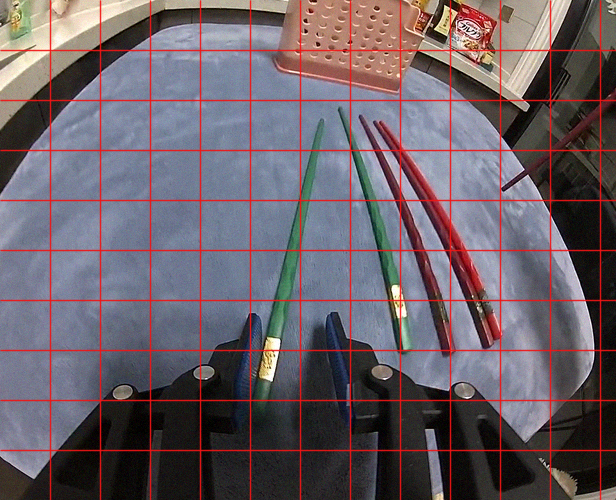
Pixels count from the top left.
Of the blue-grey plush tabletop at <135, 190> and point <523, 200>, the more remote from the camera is point <523, 200>.
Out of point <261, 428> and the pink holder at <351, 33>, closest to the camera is point <261, 428>.
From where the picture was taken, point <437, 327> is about 15 centimetres away.
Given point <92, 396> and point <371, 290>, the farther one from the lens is point <371, 290>.
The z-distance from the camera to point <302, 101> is 25 centimetres.
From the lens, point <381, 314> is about 15 centimetres away.
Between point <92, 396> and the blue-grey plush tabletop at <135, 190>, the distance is 12 centimetres.
